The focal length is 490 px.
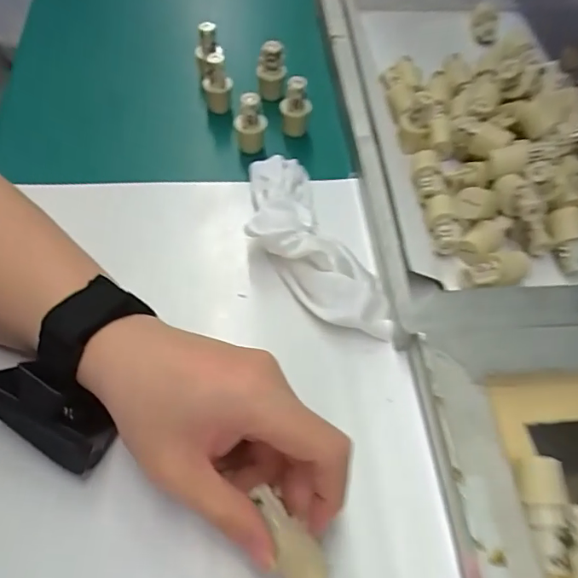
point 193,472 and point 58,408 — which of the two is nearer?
point 193,472

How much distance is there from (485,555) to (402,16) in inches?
20.48

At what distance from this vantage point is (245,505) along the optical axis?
8.17 inches

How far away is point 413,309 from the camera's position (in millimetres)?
302

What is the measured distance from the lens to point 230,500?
20.7 centimetres

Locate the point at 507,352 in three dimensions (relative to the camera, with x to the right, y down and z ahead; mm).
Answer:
(123, 38, 275)

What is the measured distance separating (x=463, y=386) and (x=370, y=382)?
0.183 ft

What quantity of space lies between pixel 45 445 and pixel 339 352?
176 millimetres

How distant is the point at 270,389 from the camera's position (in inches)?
8.08

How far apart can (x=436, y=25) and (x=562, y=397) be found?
43.2cm

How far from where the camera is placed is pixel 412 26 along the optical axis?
55.2cm

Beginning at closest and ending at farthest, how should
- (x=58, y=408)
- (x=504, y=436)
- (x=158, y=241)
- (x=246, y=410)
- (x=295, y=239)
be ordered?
(x=246, y=410) → (x=58, y=408) → (x=504, y=436) → (x=295, y=239) → (x=158, y=241)

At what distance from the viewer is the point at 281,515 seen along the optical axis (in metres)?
0.21

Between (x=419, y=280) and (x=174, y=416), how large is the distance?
177mm

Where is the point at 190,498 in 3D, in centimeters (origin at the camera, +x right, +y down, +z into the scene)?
(-4.5, 9.6, 20.9)

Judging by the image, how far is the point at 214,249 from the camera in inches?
13.81

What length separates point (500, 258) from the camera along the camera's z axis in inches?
12.88

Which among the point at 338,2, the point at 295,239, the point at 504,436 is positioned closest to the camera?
the point at 504,436

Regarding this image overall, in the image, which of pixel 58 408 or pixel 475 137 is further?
pixel 475 137

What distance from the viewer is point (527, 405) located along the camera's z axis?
277 millimetres

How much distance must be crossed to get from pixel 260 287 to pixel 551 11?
45.7 cm

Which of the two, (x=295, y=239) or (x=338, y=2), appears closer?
(x=295, y=239)

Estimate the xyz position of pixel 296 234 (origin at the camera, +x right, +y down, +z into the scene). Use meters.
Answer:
(0.004, -0.032, 0.318)
